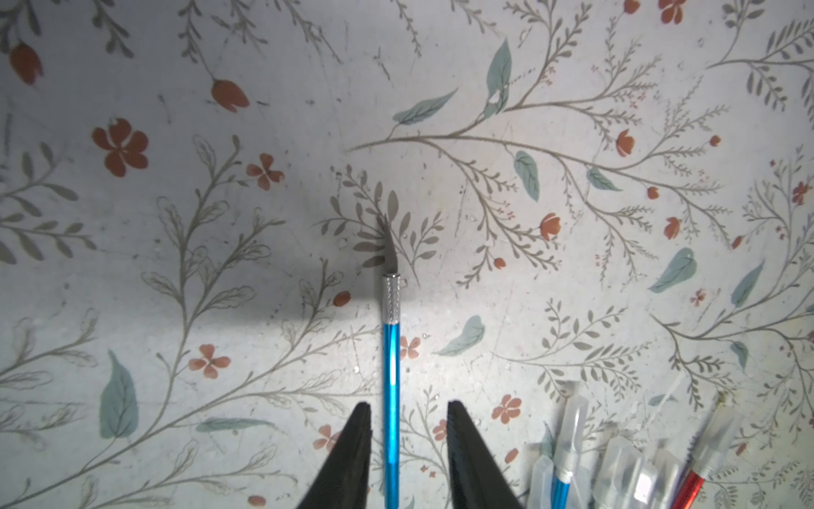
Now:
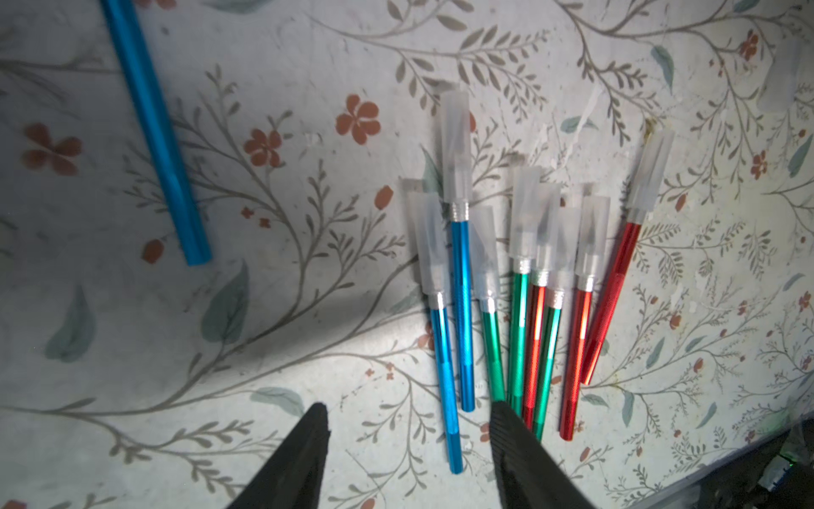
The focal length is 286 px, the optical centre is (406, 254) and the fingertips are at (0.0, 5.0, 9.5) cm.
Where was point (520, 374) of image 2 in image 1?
out of view
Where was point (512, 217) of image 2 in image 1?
[601, 468]
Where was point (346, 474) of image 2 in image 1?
out of view
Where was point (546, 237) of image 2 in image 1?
[626, 488]
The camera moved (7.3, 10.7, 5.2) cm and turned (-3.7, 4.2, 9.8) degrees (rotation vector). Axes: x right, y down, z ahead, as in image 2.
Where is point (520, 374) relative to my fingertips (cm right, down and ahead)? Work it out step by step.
Match in image 1: out of view, so can't triangulate
Estimated depth ≈ 15.3 cm
Right of the camera ≈ 6.2 cm
Down from the camera ≈ 6.1 cm
Offset = (right, down, depth) - fingertips = (6.2, 6.1, 15.3) - (0.0, 5.0, 9.5) = (6.2, 1.1, 5.8) cm
Would the fingertips close on that exact spot? no
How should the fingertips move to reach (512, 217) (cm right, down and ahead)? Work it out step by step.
Match in image 1: (601, 468)
Lens distortion: small, but non-square pixels can throw off triangulation
Estimated depth ≈ 13.6 cm
Right of the camera ≈ 5.1 cm
Down from the camera ≈ -1.6 cm
Offset = (right, down, depth) - fingertips = (5.1, -1.6, 13.6) - (0.0, 5.0, 9.5) = (5.1, -6.6, 4.1) cm
Would the fingertips close on that exact spot? no
